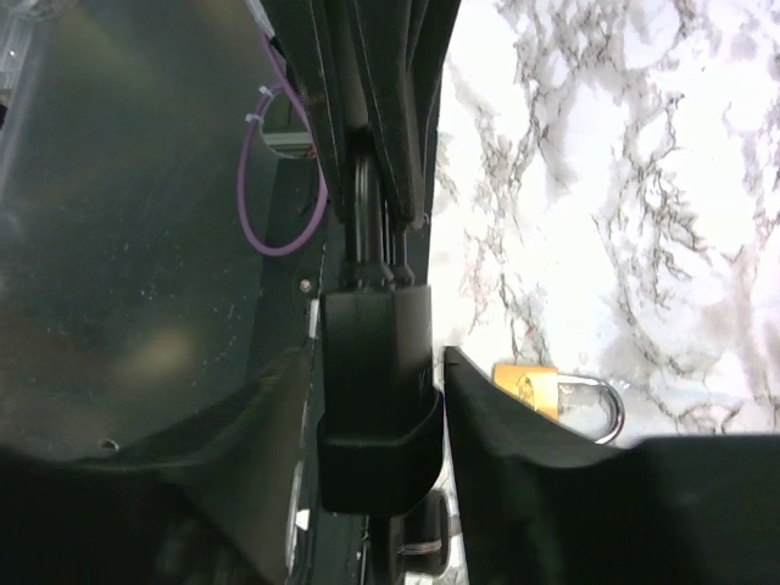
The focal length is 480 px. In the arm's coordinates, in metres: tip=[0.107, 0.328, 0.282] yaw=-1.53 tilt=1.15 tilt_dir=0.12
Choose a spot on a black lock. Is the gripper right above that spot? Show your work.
Black lock: pixel (374, 419)
Going straight down, the gripper lands at: (373, 358)
Error right in the image ≈ 0.010 m
Error up in the image ≈ -0.019 m
Image right, in the arm's axes = (cos(yaw), sin(yaw)) = (cos(-1.53), sin(-1.53)) = (0.041, -0.999)
Image up, in the arm's axes = (-sin(yaw), cos(yaw)) = (0.999, 0.041)
Move = error right * image right + error up * image up = 0.010 * (0.041, -0.999) + (-0.019) * (0.999, 0.041) = (-0.019, -0.011) m
Target = tip + move = (0.107, 0.328) + (-0.019, -0.011) = (0.088, 0.317) m
Distance to move = sqrt((-0.019)^2 + (-0.011)^2) = 0.022 m
Lined up (within 0.02 m)? 0.022 >= 0.02, so no
